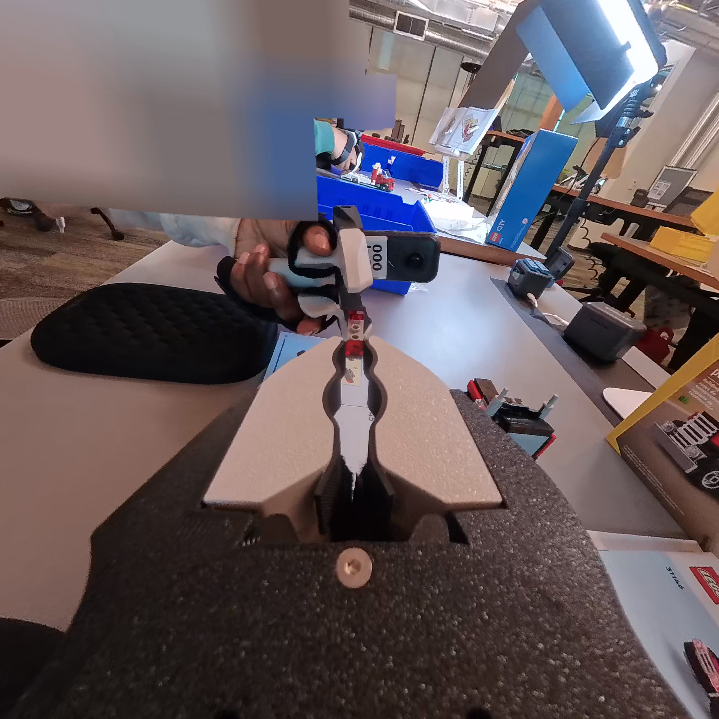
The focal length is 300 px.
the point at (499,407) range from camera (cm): 21.8
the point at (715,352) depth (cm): 22.6
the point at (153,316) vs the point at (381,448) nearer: point at (381,448)
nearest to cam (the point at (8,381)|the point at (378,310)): point at (8,381)
